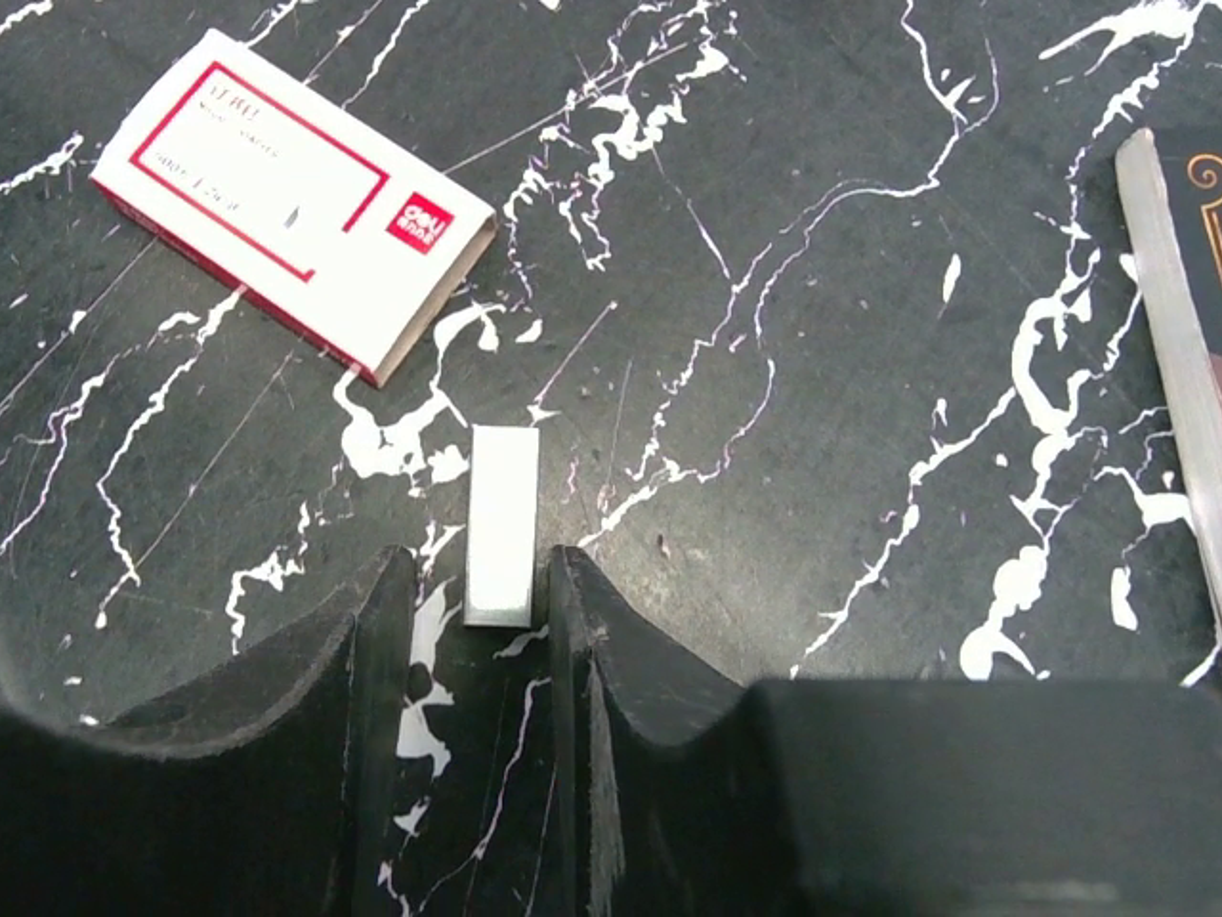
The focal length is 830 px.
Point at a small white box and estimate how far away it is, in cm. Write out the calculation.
Pixel: (308, 211)
Opposite edges: (143, 98), (443, 303)
Size in the image = √((443 − 143)² + (303 − 98)²) = 363 px
Actual size ≈ 7.0 cm
Distance = focal length × actual size ÷ size in the image = 830 × 7.0 ÷ 363 = 16.0 cm
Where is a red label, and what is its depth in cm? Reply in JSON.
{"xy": [421, 220], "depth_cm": 15.5}
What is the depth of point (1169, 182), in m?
0.160
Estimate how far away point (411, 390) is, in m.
0.160
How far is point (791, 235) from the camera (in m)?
0.167
